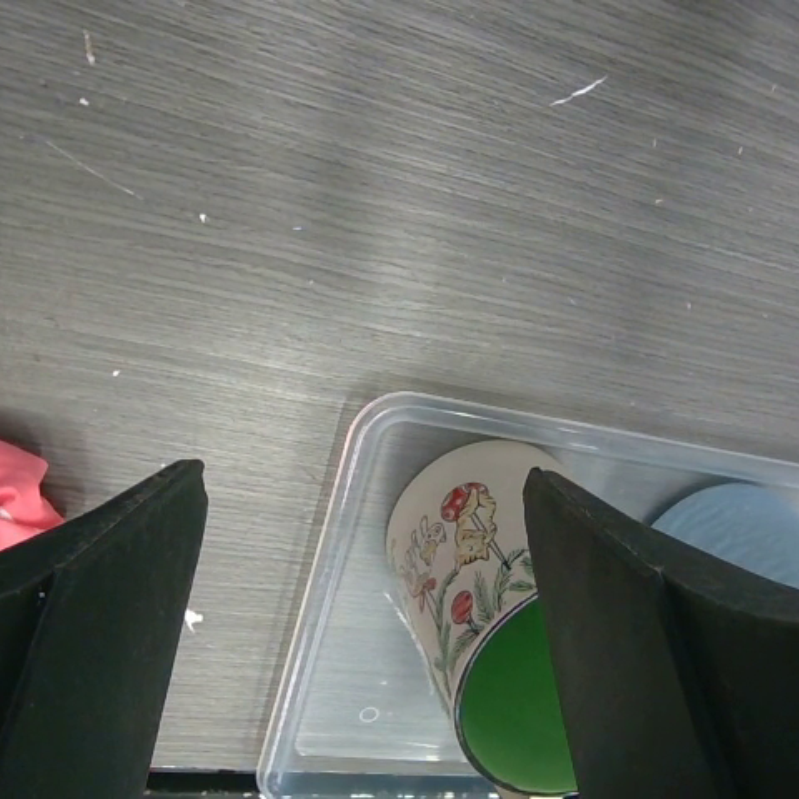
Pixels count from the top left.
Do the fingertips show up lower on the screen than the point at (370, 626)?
no
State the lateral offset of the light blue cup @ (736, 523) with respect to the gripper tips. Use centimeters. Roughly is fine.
18 cm right
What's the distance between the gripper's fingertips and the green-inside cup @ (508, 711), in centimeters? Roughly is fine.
~14 cm
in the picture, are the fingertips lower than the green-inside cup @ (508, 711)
no
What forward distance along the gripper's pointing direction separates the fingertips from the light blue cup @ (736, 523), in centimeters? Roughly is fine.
~8 cm
